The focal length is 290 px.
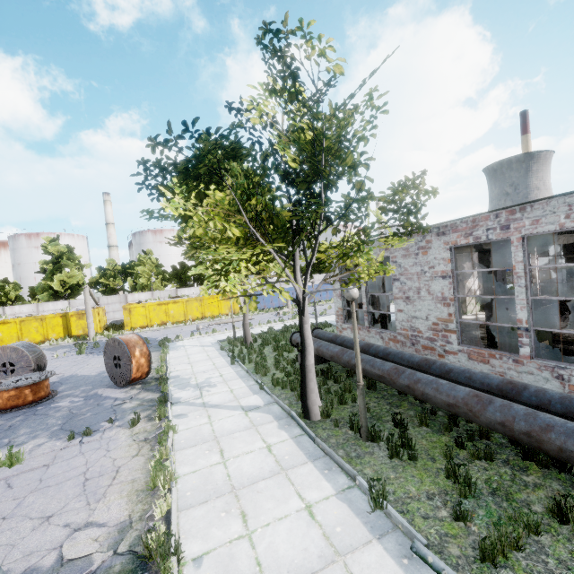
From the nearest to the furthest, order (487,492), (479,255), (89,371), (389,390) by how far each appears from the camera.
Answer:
(487,492), (389,390), (479,255), (89,371)

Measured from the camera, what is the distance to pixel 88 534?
4.61m

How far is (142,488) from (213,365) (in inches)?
318

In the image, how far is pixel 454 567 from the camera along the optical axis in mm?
3609

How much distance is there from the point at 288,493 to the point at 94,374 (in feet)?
43.5

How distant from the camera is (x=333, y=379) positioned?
32.4 ft

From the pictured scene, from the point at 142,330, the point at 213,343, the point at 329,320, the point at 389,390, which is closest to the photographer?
the point at 389,390

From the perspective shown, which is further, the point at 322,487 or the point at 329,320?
the point at 329,320

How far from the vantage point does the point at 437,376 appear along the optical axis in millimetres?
7113

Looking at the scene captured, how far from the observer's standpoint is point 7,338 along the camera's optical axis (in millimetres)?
25219

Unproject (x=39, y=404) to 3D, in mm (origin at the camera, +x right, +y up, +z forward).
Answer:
(-9376, -4441, 10891)

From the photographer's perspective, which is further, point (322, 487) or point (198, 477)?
point (198, 477)

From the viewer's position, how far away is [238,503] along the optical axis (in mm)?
5004

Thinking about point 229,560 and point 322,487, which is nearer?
point 229,560

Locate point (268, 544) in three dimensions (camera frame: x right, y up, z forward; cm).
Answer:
(-27, -375, 417)

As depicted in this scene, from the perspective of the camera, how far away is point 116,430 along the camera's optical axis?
8.18 meters

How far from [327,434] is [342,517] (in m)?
2.36

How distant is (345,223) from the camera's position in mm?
7621

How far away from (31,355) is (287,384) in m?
12.0

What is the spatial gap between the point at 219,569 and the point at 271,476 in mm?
1818

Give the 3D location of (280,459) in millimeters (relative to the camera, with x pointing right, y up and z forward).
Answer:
(-143, -3666, 6094)

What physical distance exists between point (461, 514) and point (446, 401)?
1.95 metres

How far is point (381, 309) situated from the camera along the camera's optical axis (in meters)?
16.4
